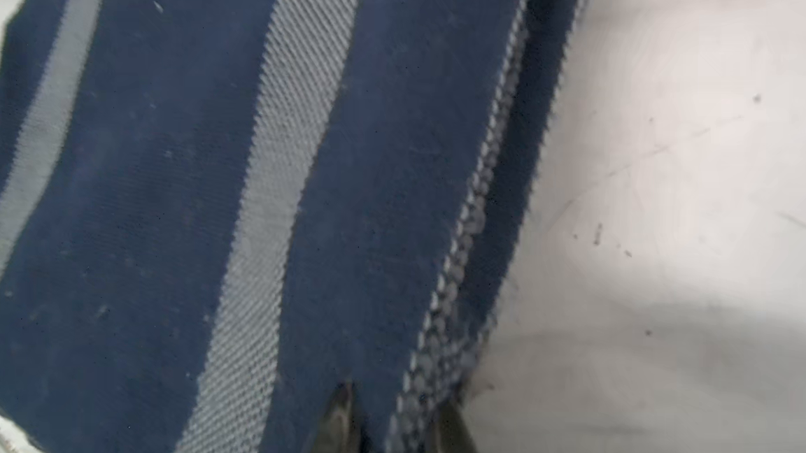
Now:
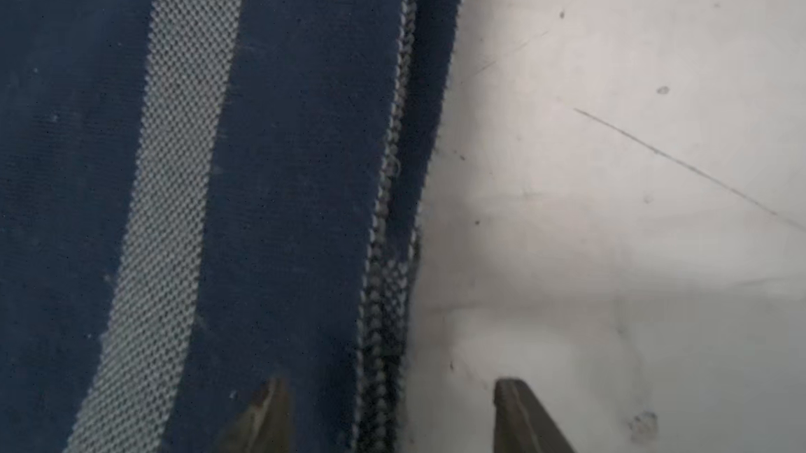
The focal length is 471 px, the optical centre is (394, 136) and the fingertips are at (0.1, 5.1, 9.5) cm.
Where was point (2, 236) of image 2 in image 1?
[113, 263]
